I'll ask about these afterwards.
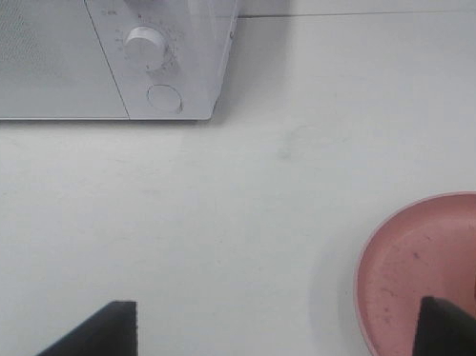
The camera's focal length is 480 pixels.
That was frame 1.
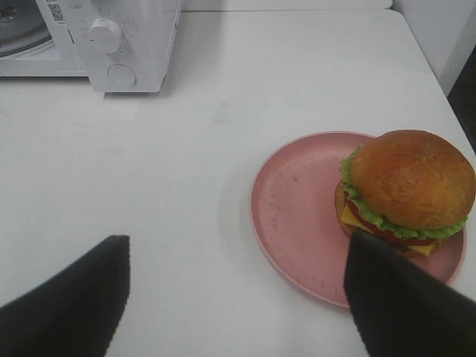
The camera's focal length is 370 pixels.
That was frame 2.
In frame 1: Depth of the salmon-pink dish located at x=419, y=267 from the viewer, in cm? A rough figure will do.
~40 cm
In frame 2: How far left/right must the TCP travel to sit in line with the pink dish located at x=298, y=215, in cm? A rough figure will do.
right: 7 cm
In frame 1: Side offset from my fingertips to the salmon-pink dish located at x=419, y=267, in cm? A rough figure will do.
right: 13 cm
